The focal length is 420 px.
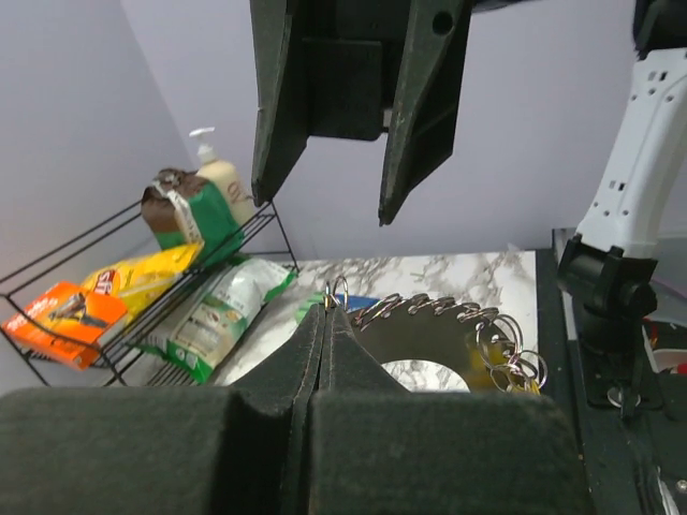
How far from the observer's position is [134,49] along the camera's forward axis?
819 millimetres

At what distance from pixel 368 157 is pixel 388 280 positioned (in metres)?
0.24

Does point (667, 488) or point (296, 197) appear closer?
point (667, 488)

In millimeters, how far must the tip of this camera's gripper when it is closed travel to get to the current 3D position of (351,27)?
139

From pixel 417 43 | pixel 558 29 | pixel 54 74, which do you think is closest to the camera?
pixel 417 43

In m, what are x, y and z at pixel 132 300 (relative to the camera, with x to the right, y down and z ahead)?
(-0.278, 0.050, 0.543)

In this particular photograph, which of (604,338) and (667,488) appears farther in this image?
(604,338)

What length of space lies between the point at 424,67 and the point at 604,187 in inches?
14.17

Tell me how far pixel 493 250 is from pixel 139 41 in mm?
820

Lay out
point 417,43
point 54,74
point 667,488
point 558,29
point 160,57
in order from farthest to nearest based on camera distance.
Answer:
point 160,57 > point 54,74 > point 558,29 > point 667,488 > point 417,43

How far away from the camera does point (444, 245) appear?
855mm

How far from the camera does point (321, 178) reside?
0.86 m

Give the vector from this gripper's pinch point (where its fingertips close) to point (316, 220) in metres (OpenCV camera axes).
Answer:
(-0.060, -0.111, 0.773)

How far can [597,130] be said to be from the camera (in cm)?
66.8

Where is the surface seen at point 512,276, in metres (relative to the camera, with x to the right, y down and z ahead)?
(0.277, 0.023, 0.700)

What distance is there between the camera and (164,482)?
29 millimetres

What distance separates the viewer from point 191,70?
2.724 ft

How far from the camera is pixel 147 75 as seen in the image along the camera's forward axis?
2.777 feet

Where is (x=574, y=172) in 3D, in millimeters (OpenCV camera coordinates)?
(389, -154, 710)

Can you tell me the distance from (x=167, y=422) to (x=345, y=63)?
20.6 cm

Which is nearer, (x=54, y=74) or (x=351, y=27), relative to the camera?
(x=351, y=27)

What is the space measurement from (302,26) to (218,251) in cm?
53.9

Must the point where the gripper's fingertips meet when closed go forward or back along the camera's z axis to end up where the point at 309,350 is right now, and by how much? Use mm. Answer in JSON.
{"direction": "back", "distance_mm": 49}

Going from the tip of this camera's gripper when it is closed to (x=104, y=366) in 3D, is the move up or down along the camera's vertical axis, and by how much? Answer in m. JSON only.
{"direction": "down", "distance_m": 0.110}

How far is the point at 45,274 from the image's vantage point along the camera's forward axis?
0.66 metres

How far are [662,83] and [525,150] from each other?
34.8 centimetres

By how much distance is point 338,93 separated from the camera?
216mm
